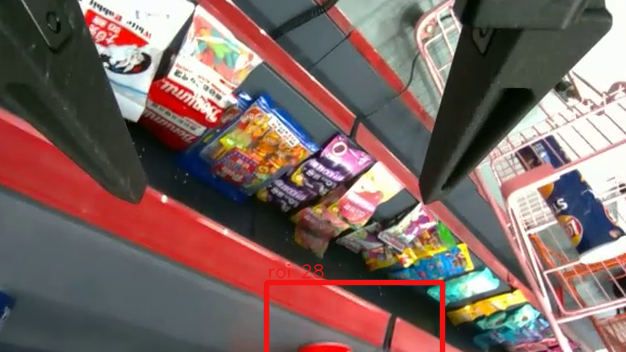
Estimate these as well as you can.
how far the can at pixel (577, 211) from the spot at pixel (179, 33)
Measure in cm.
66.1 cm

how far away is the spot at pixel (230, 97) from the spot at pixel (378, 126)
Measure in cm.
66.7 cm

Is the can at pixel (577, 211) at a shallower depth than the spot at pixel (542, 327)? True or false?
true

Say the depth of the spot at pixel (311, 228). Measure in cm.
92.1 cm

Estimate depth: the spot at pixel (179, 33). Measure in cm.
56.6 cm

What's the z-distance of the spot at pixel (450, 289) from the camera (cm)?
116.2 cm

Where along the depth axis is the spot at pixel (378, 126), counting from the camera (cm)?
120.1 cm

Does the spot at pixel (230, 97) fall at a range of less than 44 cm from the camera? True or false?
false

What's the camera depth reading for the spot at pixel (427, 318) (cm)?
124.0 cm

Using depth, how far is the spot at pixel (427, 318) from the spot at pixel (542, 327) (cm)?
53.2 cm

